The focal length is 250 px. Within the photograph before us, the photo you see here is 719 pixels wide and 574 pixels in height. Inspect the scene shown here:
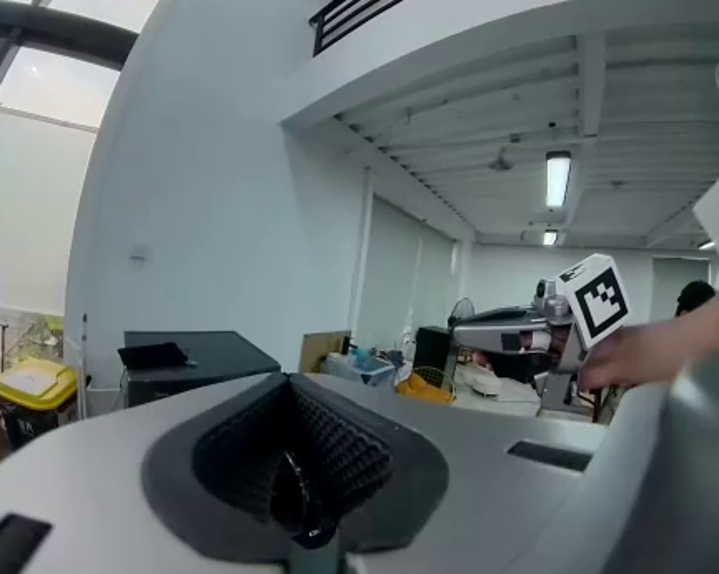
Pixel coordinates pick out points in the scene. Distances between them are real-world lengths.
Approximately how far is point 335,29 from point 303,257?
1.860 metres

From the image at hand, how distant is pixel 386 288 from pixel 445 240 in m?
2.179

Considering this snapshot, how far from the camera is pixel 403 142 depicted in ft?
7.183

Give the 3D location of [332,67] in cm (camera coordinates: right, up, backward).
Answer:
(-9.7, 135.6, -122.0)

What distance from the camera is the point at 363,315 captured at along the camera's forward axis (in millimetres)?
2905

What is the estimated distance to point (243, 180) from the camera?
136.7cm

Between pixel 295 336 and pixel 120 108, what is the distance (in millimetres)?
1915

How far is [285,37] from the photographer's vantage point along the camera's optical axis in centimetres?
135.9

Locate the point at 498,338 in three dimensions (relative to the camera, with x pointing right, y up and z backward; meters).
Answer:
(0.153, -0.058, -0.274)

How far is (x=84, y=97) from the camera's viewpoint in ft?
2.087

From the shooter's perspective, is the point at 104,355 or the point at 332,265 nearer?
the point at 104,355

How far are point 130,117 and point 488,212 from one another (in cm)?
457.9

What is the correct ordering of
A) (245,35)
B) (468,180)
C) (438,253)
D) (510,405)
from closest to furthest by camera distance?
(245,35), (468,180), (510,405), (438,253)

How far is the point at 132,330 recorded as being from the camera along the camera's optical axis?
985 mm

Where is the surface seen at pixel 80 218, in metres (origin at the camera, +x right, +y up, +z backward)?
(-1.292, 0.289, -0.695)

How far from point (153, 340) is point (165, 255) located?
0.496 meters

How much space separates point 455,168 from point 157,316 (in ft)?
10.015

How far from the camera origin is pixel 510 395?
3968 millimetres

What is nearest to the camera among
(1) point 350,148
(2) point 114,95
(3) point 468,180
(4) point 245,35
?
(2) point 114,95

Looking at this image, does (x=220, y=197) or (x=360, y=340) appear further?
(x=360, y=340)

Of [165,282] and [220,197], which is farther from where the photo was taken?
[220,197]

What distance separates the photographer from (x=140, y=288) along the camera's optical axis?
3.269 feet

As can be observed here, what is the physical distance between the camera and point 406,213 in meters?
3.448
